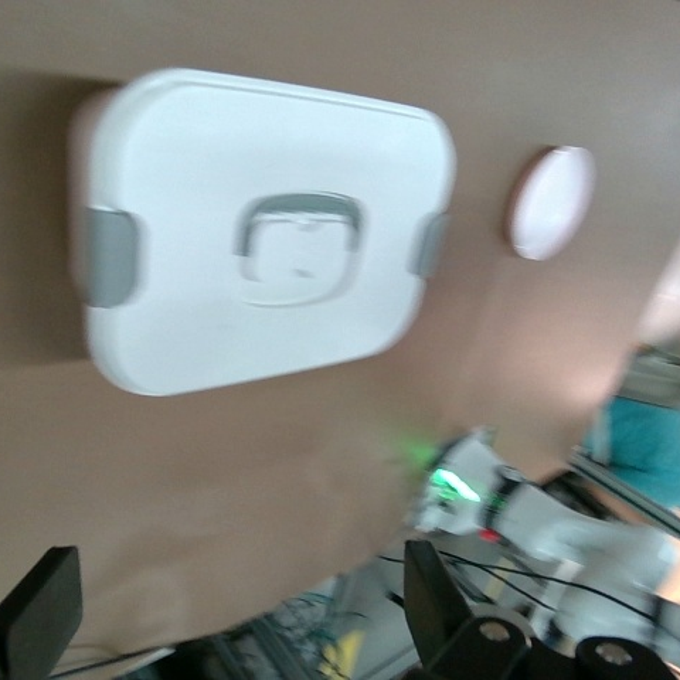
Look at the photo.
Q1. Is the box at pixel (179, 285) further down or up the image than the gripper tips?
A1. Up.

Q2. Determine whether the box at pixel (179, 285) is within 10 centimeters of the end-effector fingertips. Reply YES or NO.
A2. NO.

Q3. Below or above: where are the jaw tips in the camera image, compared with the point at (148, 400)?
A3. Below.

